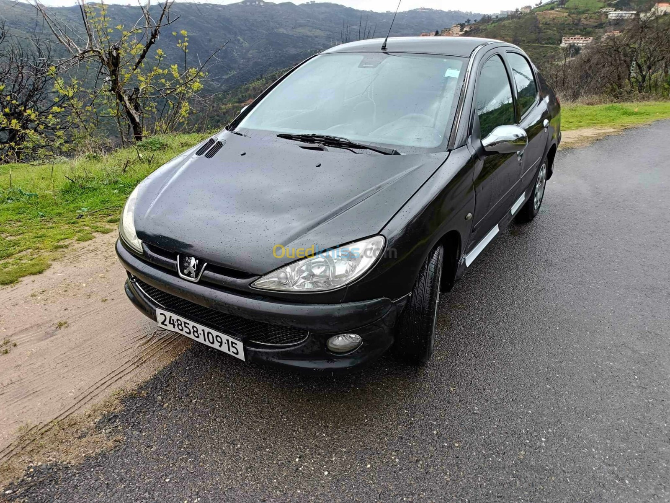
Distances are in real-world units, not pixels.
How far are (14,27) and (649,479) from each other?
77.2ft

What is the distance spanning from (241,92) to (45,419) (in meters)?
55.4

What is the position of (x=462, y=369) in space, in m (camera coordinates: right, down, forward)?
(0.75, 0.69, 2.51)

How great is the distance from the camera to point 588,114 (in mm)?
12344

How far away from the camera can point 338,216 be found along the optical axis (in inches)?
78.6

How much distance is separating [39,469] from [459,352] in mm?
2223

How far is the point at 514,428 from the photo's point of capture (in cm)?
211

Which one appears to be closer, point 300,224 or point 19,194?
point 300,224

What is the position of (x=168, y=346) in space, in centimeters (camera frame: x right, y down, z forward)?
(-103, 59, 265)

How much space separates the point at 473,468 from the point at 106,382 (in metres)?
1.95

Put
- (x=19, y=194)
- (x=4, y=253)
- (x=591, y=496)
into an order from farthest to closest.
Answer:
(x=19, y=194), (x=4, y=253), (x=591, y=496)

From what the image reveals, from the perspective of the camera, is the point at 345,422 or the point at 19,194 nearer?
the point at 345,422

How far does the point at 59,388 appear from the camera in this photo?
232 cm

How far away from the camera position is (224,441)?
202cm

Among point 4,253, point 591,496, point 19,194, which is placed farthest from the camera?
point 19,194

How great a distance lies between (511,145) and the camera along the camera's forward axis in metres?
2.79

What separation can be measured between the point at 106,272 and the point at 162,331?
1146mm

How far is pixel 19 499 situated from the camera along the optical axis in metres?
1.74

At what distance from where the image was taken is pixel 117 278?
3.46 meters

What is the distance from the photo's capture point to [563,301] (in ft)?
10.5

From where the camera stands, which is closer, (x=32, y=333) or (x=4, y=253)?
(x=32, y=333)

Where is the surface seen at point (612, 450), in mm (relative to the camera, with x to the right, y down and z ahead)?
(1287, 925, 1993)

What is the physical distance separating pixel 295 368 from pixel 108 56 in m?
9.18
